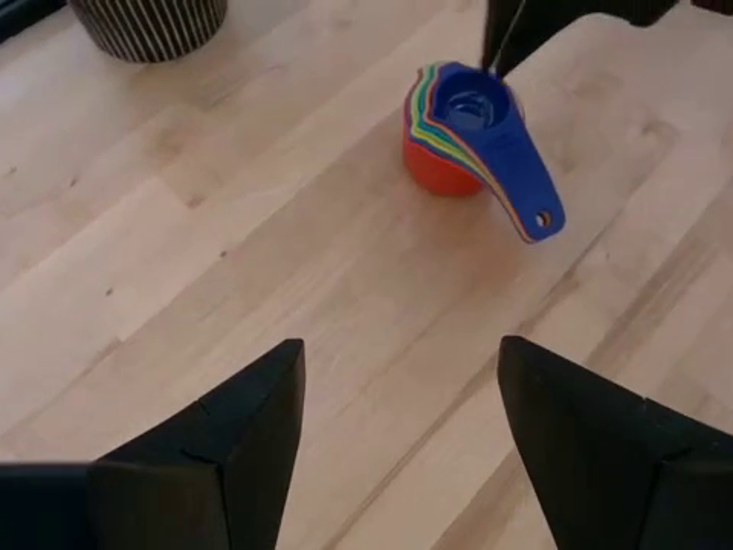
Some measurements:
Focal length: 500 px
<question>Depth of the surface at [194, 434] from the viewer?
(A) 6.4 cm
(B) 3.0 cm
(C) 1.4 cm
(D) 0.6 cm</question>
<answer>(A) 6.4 cm</answer>
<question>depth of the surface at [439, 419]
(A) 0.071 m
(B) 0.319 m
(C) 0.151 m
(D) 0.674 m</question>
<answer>(B) 0.319 m</answer>
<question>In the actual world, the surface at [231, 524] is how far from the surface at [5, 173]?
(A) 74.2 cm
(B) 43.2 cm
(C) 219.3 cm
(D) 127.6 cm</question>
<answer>(B) 43.2 cm</answer>
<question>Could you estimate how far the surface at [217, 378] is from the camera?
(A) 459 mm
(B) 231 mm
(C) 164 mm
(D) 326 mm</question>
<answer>(D) 326 mm</answer>
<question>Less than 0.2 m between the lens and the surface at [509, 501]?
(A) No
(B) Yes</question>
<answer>(A) No</answer>
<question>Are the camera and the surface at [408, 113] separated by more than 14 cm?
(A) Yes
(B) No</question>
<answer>(A) Yes</answer>
